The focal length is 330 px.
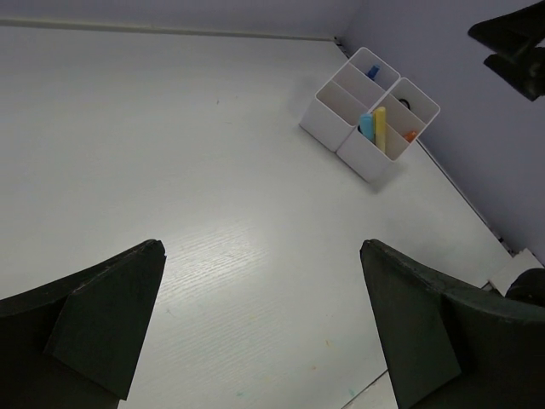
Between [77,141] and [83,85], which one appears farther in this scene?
[83,85]

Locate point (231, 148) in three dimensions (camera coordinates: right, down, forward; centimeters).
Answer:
(-7.2, -9.9, 54.5)

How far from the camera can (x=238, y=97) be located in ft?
2.036

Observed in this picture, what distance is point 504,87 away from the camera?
67.9 cm

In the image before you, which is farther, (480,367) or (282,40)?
(282,40)

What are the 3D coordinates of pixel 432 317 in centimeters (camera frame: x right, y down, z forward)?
(4.1, 2.8, 8.5)

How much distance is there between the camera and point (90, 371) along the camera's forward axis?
0.092 m

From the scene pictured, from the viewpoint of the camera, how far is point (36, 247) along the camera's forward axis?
35.6 centimetres

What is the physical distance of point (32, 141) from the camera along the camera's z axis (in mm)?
418

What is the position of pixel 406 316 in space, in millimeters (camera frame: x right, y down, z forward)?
(41, 33, 102)

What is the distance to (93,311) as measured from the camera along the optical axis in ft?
0.308

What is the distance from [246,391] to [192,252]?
17.4cm

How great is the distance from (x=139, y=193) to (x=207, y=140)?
15.0 cm

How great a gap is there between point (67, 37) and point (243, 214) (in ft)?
1.345

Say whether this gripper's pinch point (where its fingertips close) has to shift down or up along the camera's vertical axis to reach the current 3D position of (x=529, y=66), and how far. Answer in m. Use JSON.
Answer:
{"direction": "up", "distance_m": 0.177}

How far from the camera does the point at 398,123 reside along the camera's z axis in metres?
0.626

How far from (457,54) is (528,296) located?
54.9 cm

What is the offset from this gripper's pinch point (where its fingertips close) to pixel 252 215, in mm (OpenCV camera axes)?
(-27, -7, 343)

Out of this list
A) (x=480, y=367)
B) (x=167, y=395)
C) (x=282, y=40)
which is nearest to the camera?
(x=480, y=367)

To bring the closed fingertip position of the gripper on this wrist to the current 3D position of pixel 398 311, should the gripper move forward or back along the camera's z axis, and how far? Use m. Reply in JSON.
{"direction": "back", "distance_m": 0.041}

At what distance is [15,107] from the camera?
43.4cm

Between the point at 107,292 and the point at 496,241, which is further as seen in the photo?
the point at 496,241

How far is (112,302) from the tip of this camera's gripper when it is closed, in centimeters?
6.5

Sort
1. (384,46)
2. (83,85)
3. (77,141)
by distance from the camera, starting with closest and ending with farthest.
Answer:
1. (77,141)
2. (83,85)
3. (384,46)

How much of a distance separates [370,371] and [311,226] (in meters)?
0.217

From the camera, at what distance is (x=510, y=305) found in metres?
0.074

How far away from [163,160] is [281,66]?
15.63 inches
